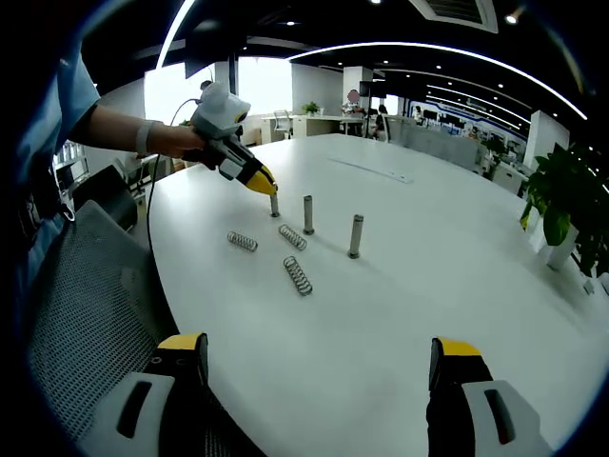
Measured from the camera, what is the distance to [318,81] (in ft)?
13.078

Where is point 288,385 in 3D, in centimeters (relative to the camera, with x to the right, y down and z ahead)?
(-2.0, 11.8, 13.6)

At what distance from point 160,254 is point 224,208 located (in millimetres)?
158

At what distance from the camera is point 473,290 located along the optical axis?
0.671ft

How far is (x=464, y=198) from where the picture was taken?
448 mm

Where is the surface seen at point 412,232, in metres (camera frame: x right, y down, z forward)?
(0.165, -0.015, 0.307)

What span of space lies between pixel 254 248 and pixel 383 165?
1.776ft

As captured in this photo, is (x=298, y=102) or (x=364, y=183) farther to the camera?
(x=298, y=102)

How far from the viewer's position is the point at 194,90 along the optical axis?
2.635 m

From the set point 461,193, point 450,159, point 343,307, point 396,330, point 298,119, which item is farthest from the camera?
point 298,119

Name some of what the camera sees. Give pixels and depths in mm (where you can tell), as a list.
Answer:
- springs (297, 275): 223 mm
- mesh chair (76, 315)

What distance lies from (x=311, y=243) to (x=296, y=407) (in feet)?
0.691

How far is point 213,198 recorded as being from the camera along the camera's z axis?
0.414 metres

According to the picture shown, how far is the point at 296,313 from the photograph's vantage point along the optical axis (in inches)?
7.66

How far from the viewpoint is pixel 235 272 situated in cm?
23.8

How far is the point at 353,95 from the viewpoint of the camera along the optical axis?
327.7 cm

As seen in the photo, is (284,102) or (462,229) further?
(284,102)

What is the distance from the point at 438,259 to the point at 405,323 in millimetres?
129
